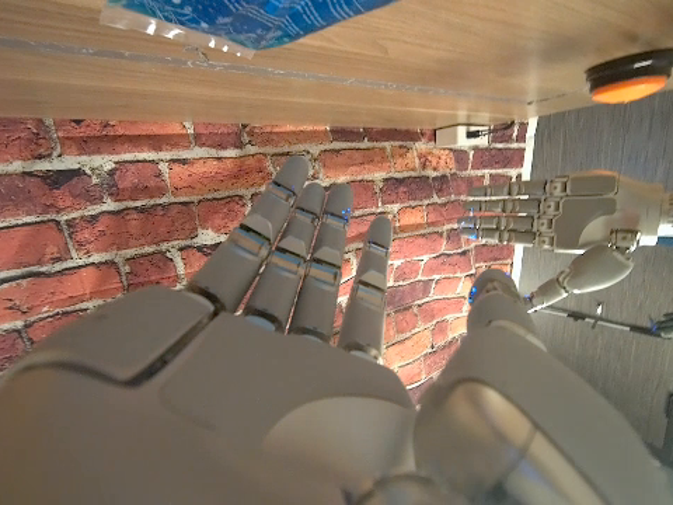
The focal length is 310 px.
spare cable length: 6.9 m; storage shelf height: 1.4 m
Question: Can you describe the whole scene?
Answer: A grey robot hand with open fingers fills the foreground, and a second, similar hand reaches in from the right. A wood-look surface runs along the top, with a blue patterned item in clear plastic and a round orange and black object on it. Behind the hands are a red brick-patterned surface and a grey area.

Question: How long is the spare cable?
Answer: 6.9 m

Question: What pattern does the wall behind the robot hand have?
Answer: Brick with pale mortar lines

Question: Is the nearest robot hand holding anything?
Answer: No, the nearest hand is open and isn't holding anything.

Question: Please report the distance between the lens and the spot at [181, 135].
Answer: 55.4 cm

